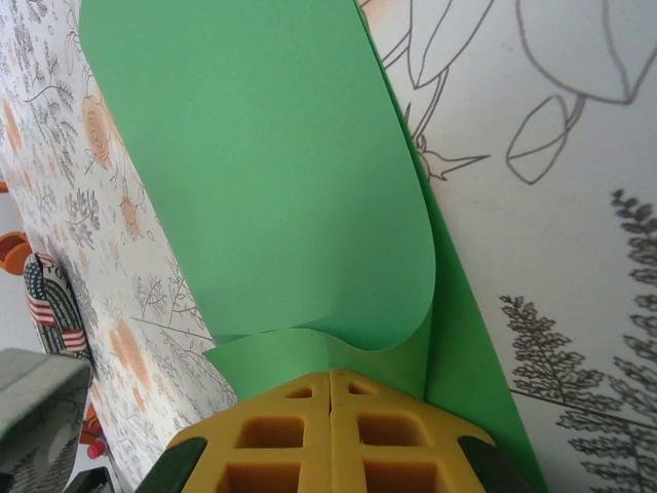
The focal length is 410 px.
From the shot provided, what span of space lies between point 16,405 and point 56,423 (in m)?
0.020

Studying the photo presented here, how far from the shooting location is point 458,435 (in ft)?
0.210

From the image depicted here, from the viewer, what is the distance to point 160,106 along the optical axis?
11.4 cm

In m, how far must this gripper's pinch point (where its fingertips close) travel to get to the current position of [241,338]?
0.038

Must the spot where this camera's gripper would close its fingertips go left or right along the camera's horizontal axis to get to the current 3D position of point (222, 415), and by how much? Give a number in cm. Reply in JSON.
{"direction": "left", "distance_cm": 2.0}

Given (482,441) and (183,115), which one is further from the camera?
(183,115)

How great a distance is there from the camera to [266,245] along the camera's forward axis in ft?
0.316

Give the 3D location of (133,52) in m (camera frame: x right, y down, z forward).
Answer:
(-0.056, -0.056, 0.116)

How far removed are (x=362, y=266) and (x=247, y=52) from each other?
4.7 cm

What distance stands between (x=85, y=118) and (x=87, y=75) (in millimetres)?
25

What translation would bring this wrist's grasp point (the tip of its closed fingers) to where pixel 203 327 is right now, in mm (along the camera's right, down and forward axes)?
(-46, -5, 53)

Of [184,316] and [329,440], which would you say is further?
[184,316]

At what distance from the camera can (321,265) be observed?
8.3cm

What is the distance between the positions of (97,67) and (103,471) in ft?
0.521

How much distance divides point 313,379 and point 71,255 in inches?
11.71

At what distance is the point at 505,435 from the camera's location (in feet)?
0.208

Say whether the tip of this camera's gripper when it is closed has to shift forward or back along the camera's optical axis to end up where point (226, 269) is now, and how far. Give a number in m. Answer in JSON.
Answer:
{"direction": "forward", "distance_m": 0.022}

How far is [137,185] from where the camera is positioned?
152 mm

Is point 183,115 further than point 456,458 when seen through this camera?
Yes

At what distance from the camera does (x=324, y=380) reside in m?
0.085

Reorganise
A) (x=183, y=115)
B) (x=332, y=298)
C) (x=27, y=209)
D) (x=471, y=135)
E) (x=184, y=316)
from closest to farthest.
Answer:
1. (x=471, y=135)
2. (x=332, y=298)
3. (x=183, y=115)
4. (x=184, y=316)
5. (x=27, y=209)

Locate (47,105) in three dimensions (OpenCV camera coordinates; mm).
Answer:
(-153, -76, 217)

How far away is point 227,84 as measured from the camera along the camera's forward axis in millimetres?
86

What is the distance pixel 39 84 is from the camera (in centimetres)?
21.7

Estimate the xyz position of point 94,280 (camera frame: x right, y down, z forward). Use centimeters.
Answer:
(-15.7, 2.3, 26.8)

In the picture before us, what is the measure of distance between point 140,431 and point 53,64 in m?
0.275

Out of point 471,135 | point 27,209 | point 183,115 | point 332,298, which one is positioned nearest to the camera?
point 471,135
